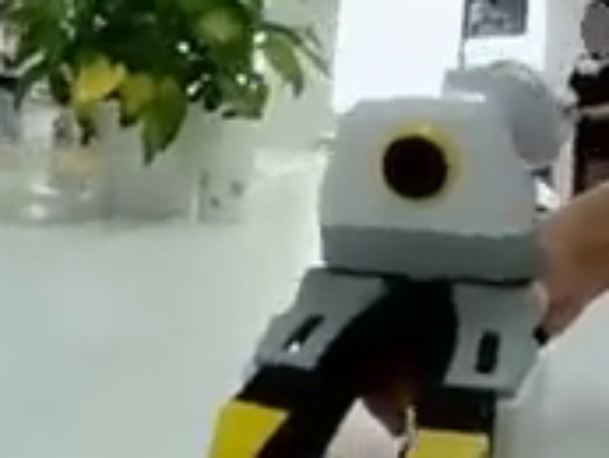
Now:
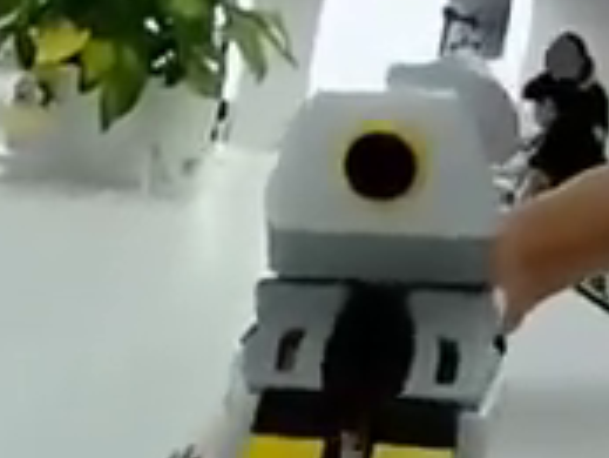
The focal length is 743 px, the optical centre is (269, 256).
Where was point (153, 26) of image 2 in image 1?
[185, 50]
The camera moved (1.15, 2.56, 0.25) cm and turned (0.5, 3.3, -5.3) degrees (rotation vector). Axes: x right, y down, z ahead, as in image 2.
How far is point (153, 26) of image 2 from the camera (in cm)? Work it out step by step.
Same point in image 1: (185, 50)
Lens distortion: too large to triangulate
Estimated depth: about 76.8 cm
